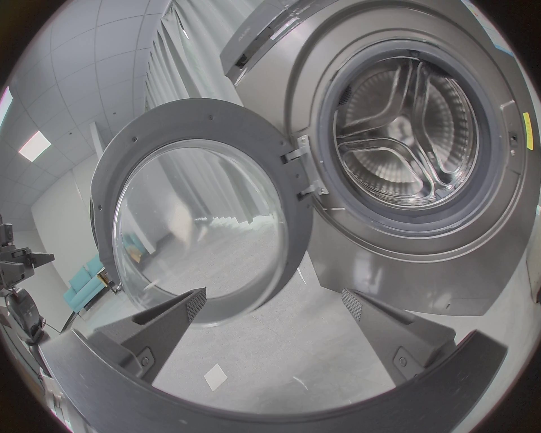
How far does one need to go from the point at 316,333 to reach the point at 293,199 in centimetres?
43.6

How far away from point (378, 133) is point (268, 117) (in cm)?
36.7

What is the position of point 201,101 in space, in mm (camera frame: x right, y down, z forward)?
(-116, -192, 194)

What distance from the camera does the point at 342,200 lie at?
28.5cm

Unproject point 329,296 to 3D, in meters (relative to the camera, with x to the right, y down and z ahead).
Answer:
(0.220, 0.301, 0.490)

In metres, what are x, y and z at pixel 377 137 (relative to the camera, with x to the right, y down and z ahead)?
(0.347, -0.258, 0.380)

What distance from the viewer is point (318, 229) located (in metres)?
0.368

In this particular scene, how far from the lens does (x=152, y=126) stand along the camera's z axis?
180 millimetres

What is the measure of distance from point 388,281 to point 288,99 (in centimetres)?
46.7

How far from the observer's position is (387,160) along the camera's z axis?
15.20 inches

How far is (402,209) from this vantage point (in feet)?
0.806

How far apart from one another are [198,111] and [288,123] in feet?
0.565

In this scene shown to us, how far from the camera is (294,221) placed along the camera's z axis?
0.929ft

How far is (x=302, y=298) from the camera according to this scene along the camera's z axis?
0.538 m

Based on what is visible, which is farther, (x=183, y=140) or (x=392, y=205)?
(x=392, y=205)

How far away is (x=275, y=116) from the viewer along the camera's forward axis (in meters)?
0.272

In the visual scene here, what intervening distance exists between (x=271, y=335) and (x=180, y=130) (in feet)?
2.084

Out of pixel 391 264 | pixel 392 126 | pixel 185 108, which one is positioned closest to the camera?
pixel 185 108

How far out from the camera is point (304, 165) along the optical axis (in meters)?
0.281

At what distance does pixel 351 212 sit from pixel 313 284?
418 millimetres

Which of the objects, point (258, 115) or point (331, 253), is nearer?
point (258, 115)

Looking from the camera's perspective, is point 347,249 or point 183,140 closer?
point 183,140

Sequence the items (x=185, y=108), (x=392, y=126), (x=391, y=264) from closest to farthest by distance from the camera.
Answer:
(x=185, y=108) < (x=391, y=264) < (x=392, y=126)
